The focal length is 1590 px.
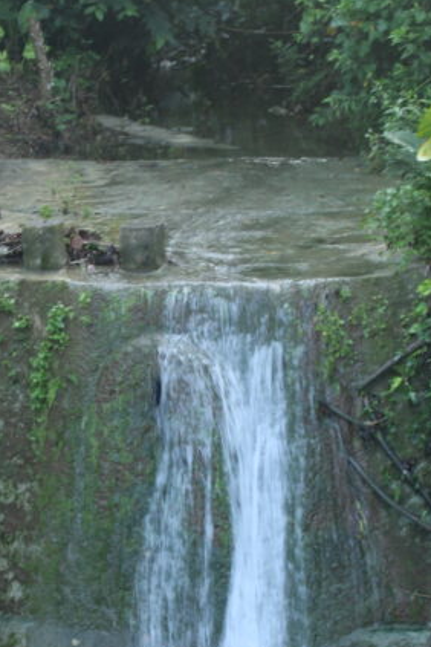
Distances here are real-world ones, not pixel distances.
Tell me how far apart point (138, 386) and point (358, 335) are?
1.44 metres

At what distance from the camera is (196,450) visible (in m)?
10.2

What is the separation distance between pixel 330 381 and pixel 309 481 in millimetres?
645

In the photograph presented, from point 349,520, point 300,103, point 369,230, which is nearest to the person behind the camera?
point 349,520

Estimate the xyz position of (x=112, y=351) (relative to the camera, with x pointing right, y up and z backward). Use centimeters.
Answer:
(-67, -18, -1030)

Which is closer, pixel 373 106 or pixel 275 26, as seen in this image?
pixel 373 106

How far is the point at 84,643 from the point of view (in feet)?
32.9

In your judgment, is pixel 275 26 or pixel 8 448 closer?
pixel 8 448

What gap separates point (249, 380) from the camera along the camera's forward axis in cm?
1023

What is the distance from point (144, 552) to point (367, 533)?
1.43 meters

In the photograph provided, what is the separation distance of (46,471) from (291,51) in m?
8.39

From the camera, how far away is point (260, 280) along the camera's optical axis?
1060 cm

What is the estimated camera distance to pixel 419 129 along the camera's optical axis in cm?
988

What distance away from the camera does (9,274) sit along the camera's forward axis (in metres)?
10.6

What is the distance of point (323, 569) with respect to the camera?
32.8 ft

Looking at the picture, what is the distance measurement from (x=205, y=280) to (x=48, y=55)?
6.51m

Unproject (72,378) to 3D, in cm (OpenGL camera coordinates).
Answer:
(-93, -36, -1031)

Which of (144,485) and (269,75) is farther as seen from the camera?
(269,75)

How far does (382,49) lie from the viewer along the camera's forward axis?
43.9ft

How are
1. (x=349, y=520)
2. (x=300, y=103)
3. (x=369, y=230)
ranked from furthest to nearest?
1. (x=300, y=103)
2. (x=369, y=230)
3. (x=349, y=520)

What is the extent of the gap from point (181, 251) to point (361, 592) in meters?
2.95

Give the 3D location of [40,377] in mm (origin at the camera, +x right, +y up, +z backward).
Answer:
(-1126, -345, -10247)

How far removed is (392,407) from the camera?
32.9 feet
